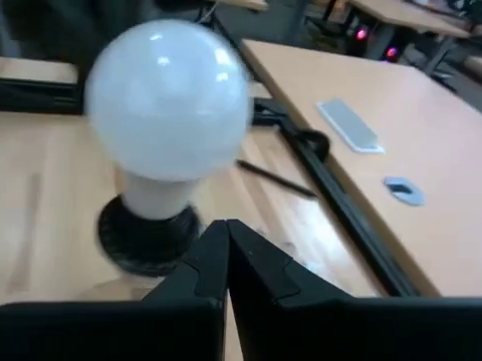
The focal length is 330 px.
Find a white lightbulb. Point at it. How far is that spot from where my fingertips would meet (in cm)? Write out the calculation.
Where the fingertips would meet: at (236, 233), depth ≈ 10.9 cm
White lightbulb: at (169, 103), depth ≈ 9.7 cm
Forward = object depth − fingertip depth = 9.7 − 10.9 = -1.2 cm
Right of the fingertips ≈ -2.1 cm
Down from the fingertips ≈ -4.0 cm
Total distance = √(forward² + right² + down²) = √((-1.2)² + (-2.1)² + (-4.0)²) = 4.7 cm
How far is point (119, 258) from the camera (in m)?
0.154
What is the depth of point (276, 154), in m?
0.587
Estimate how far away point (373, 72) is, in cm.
103.6
